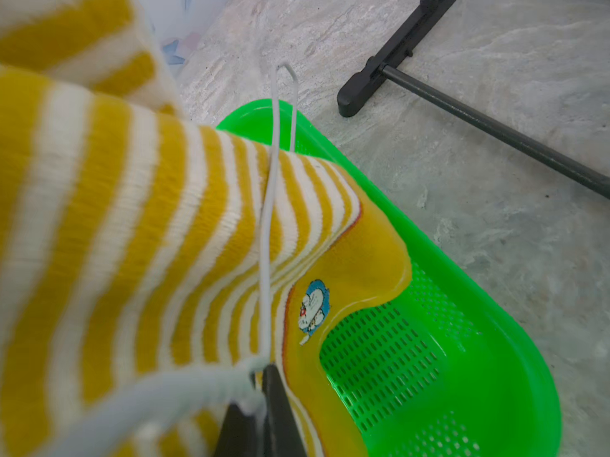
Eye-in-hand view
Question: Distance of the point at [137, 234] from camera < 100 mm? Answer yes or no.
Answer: yes

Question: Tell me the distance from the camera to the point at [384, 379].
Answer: 295 mm

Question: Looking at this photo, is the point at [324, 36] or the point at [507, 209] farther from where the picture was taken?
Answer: the point at [324, 36]

